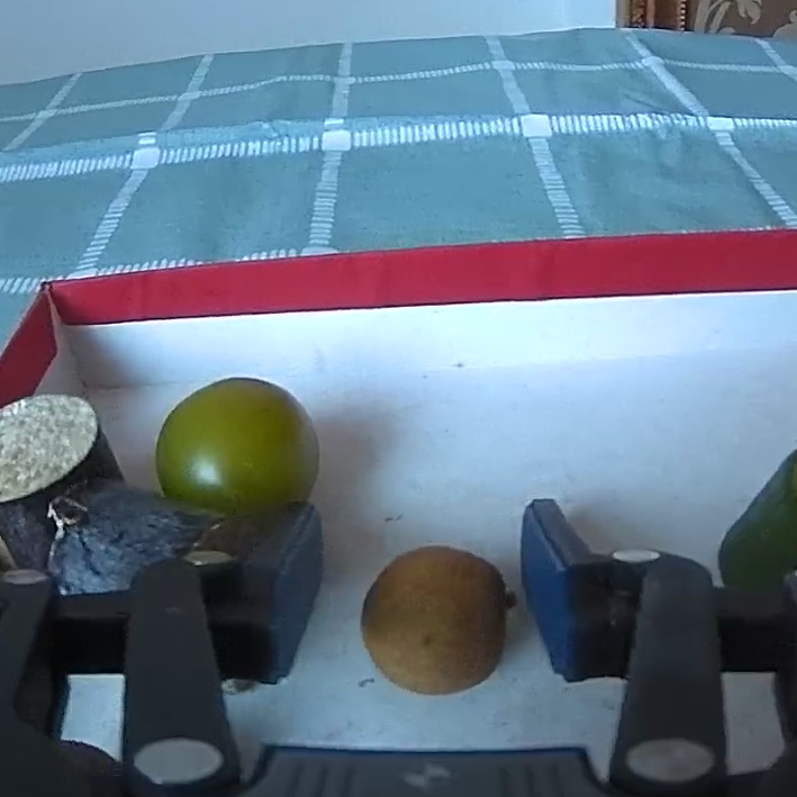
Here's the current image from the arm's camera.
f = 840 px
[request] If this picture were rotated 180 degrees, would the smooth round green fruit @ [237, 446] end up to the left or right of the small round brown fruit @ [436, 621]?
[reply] right
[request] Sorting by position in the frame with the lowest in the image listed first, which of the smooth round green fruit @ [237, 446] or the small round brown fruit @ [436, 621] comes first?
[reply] the small round brown fruit
